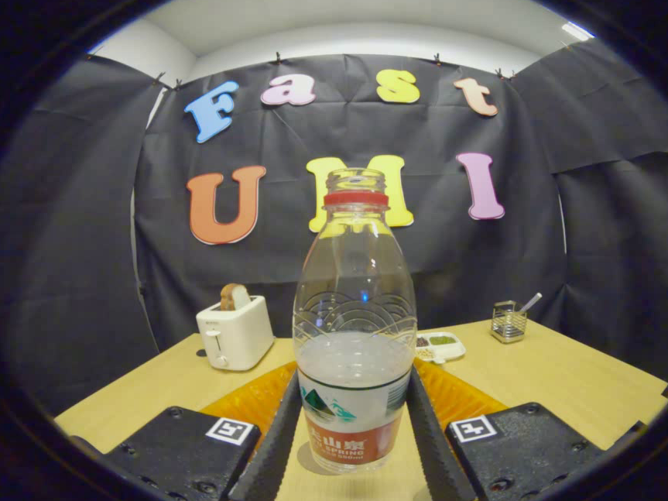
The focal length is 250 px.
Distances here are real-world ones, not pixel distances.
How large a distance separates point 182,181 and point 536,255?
4.613ft

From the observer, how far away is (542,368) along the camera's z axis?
317mm

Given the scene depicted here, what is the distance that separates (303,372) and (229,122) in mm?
1050

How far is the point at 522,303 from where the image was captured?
0.74m

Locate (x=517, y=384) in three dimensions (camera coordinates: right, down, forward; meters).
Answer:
(0.344, 0.291, 0.304)

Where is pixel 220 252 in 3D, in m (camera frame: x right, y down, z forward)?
(-0.387, 0.003, 0.785)

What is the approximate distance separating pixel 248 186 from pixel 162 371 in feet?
2.34

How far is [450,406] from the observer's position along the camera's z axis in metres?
0.07

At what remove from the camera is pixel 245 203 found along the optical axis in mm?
791

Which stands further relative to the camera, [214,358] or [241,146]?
[241,146]

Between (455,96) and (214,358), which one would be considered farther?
(455,96)

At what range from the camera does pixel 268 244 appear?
783mm

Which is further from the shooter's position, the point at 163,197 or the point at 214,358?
the point at 163,197

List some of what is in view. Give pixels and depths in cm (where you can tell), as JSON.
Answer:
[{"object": "clear plastic bottle", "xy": [354, 318]}, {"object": "white toaster", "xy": [234, 334], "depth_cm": 51.0}, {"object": "wooden table", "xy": [577, 380]}, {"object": "small white dish", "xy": [440, 345], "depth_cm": 52.8}, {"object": "orange coaster", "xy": [248, 404], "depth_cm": 8.5}, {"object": "small metal holder", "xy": [508, 320], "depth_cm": 51.6}]

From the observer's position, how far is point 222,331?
498mm

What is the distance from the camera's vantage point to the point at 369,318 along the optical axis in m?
0.10

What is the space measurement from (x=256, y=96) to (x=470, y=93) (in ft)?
3.08

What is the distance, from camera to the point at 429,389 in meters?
0.09
